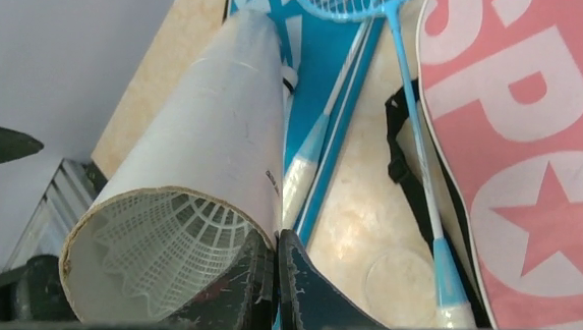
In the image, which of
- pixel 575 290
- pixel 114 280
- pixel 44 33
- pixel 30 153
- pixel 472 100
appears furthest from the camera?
pixel 44 33

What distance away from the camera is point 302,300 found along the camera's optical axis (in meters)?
0.084

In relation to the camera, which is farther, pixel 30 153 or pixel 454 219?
pixel 454 219

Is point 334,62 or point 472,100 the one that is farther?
point 334,62

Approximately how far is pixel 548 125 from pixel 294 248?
25.3cm

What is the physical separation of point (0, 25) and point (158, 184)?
596 millimetres

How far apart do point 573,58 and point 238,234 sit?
0.867 feet

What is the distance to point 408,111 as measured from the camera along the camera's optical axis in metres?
0.381

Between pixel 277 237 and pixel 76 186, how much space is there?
640 mm

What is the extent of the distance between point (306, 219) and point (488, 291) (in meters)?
0.169

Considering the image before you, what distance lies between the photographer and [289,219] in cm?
40.7

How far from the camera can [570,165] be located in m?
0.282

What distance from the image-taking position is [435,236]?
12.97 inches

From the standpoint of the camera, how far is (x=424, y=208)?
1.164 feet

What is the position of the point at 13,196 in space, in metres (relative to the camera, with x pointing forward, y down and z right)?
(0.692, 0.050, -0.444)

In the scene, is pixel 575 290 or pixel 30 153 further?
pixel 575 290

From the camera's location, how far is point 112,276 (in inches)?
5.58

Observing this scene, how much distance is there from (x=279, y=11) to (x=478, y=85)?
24.4 centimetres

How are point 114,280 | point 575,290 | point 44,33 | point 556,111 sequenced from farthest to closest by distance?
point 44,33
point 556,111
point 575,290
point 114,280

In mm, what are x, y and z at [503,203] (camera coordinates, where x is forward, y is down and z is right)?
(301, 26, 145)

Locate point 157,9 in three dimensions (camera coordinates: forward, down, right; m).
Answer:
(0.695, -0.244, -0.212)

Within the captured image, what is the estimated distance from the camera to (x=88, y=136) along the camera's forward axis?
2.382 ft

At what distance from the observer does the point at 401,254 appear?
1.185 ft
